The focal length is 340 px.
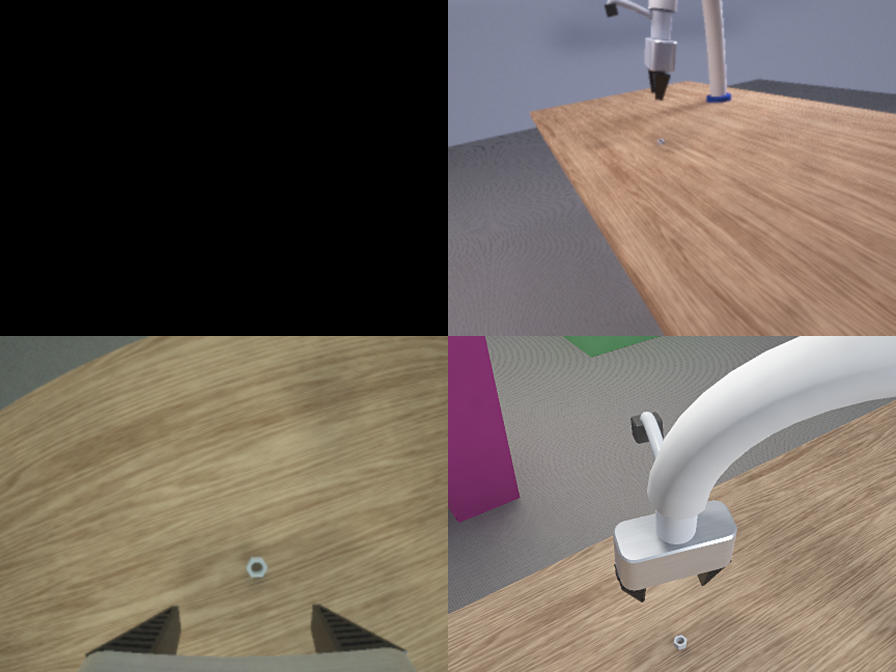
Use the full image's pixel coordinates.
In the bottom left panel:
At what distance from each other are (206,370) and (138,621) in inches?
9.35

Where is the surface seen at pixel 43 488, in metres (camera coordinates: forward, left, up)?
(0.295, 0.174, 0.017)

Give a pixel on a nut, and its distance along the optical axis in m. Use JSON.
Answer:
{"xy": [259, 573], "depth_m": 0.286}

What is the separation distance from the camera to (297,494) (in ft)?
0.948

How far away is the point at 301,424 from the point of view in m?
0.286

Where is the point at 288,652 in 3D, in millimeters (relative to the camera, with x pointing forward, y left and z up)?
(295, -60, -140)

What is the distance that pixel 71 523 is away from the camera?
29.5 cm

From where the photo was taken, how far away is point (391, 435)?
284 millimetres

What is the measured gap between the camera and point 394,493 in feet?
0.939

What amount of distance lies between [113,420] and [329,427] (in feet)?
0.633

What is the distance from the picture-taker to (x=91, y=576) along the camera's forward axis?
0.975 feet

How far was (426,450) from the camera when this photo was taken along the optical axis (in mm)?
283

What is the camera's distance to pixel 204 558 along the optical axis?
0.963ft
